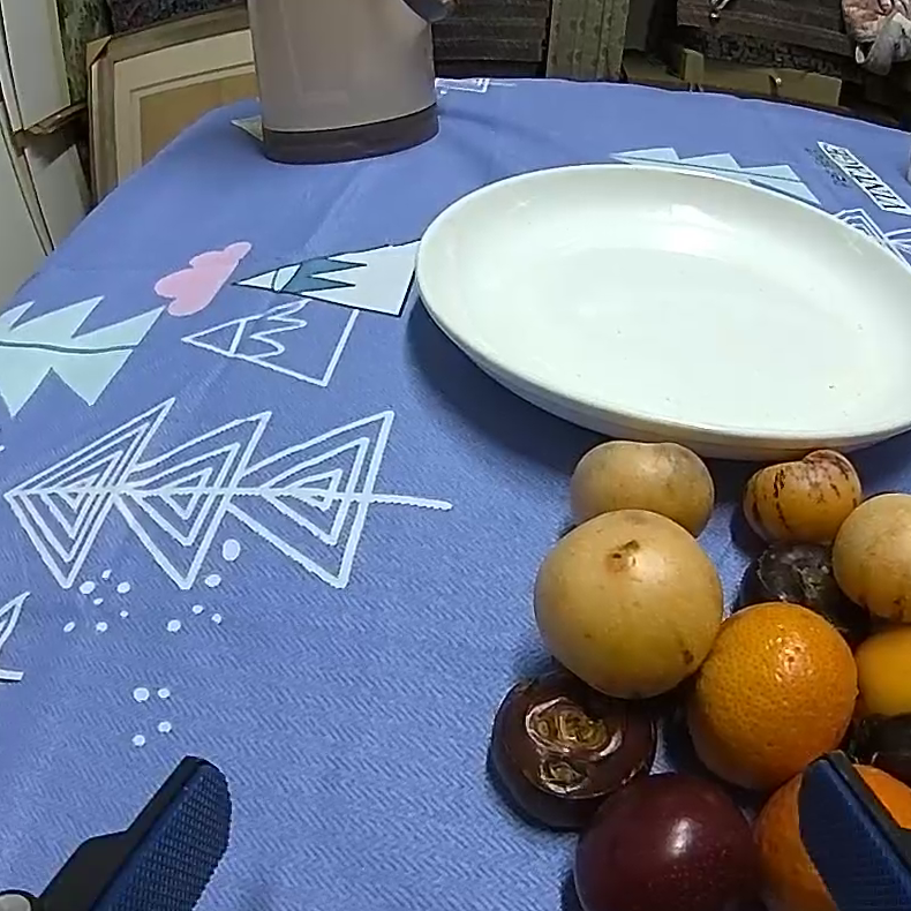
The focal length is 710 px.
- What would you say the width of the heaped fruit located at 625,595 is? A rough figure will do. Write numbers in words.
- four centimetres
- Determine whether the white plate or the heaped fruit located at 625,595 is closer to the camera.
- the heaped fruit
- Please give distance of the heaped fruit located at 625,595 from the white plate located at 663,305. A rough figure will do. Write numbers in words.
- twenty-two centimetres
